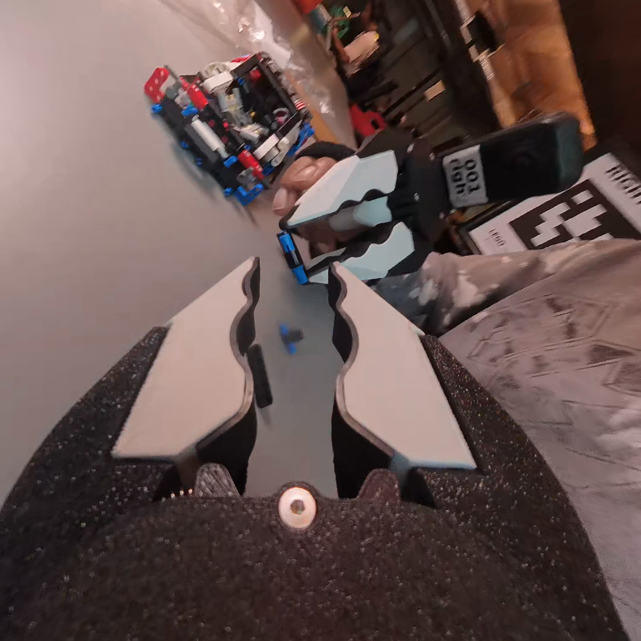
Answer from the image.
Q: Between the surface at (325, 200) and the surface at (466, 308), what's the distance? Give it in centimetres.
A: 32.0
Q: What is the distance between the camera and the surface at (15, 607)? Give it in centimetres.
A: 4.4
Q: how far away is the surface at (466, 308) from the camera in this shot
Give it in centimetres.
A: 42.7
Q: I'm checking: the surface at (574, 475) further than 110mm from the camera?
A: Yes.
